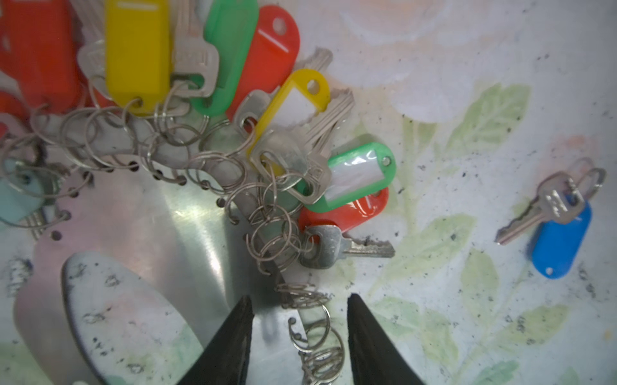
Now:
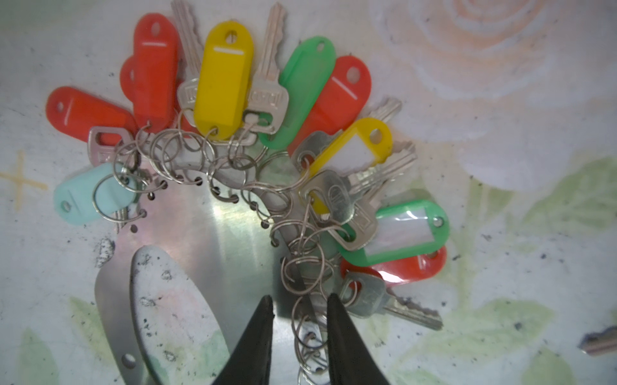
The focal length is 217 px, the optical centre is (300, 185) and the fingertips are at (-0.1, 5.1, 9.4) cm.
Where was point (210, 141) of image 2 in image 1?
[135, 115]
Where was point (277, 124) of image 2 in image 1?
[210, 86]
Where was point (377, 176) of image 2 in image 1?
[322, 126]
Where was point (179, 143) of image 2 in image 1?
[96, 123]
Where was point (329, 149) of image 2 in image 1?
[270, 106]
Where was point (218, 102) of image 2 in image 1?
[136, 68]
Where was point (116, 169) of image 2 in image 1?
[7, 167]
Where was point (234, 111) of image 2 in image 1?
[159, 76]
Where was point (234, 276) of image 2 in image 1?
[195, 263]
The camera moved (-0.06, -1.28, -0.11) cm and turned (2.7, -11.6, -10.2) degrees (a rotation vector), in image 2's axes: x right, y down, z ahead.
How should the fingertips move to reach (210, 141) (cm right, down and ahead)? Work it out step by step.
Match in image 1: (135, 115)
Lens distortion: small
Corrected for the turn = (135, 115) rotated by (-2.7, 11.6, 10.2) degrees = (209, 112)
Shift in y = 112 - 141 = -29 px
Pixels from centre = 112 - 185 = -73 px
Depth = (focal length × move down - pixels from centre × move ahead) / shift = (217 × (-1.28) - (-73) × (-0.11)) / (-29) = (-277.76 - 8.03) / (-29) = -285.79 / (-29) = 9.9 cm
Right of the camera = (x - centre x) × depth / focal length = (210 - 300) × 9.9 / 217 = -4.1 cm
Down from the camera = (y - centre y) × depth / focal length = (141 - 185) × 9.9 / 217 = -2.0 cm
Offset = (right, down, depth) - fingertips = (-4.1, -2.0, 9.9) - (-0.1, 5.1, 9.4) = (-4.0, -7.1, 0.5) cm
Between the fingers? no
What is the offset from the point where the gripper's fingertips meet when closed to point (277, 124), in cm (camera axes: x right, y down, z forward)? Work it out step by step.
Match in image 1: (210, 86)
Lens distortion: small
Corrected for the turn = (210, 86) rotated by (-2.7, 11.6, 10.2) degrees = (275, 93)
Shift in y = 93 - 124 = -31 px
Pixels from centre = 93 - 185 = -92 px
Depth = (focal length × move down - pixels from centre × move ahead) / shift = (217 × (-1.28) - (-92) × (-0.11)) / (-31) = (-277.76 - 10.12) / (-31) = -287.88 / (-31) = 9.3 cm
Right of the camera ≈ -1.0 cm
Down from the camera ≈ -2.4 cm
Offset = (right, down, depth) - fingertips = (-1.0, -2.4, 9.3) - (-0.1, 5.1, 9.4) = (-0.9, -7.5, -0.1) cm
Between the fingers? no
